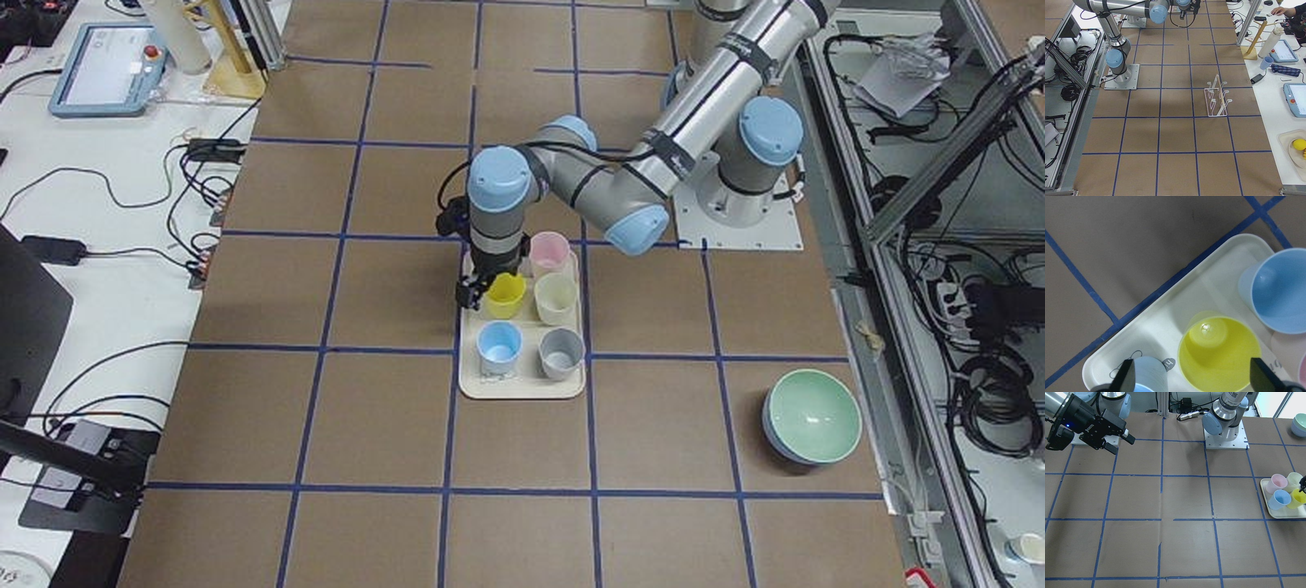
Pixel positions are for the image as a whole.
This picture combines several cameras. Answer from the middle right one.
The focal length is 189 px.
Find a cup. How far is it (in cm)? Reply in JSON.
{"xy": [1220, 353], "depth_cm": 22.5}
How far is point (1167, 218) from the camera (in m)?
0.235
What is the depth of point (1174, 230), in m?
0.236
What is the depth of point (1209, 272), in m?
0.236
